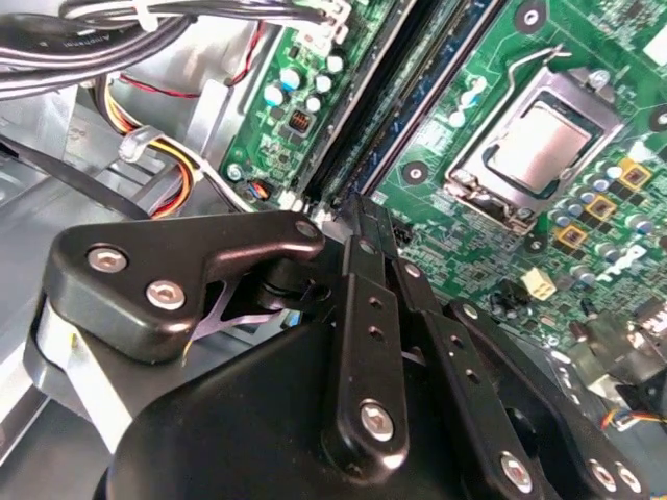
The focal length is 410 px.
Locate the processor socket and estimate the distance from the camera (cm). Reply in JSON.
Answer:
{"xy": [538, 145], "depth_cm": 17.8}

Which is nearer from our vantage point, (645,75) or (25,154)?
(25,154)

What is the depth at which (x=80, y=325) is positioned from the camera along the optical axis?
7.2cm

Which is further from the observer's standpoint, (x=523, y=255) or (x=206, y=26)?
(x=523, y=255)

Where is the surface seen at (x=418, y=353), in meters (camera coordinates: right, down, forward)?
(0.021, 0.026, 0.098)

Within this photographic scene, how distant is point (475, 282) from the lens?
0.227 metres

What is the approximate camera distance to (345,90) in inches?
6.49

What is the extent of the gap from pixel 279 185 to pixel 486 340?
125 mm

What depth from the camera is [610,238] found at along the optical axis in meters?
0.207

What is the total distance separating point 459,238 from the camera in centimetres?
21.2

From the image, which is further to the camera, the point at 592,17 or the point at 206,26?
the point at 206,26

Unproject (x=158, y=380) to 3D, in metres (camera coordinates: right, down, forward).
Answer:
(-0.030, 0.023, 0.072)

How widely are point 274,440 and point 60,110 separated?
14.1 centimetres

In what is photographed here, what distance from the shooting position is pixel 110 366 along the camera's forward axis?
0.070 meters

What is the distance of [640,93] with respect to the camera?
17.0cm

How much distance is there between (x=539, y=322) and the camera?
24.0 centimetres

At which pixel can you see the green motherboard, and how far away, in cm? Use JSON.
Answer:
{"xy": [585, 61], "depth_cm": 16.5}

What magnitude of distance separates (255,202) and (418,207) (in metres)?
0.081

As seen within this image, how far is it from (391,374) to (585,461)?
4.5 cm
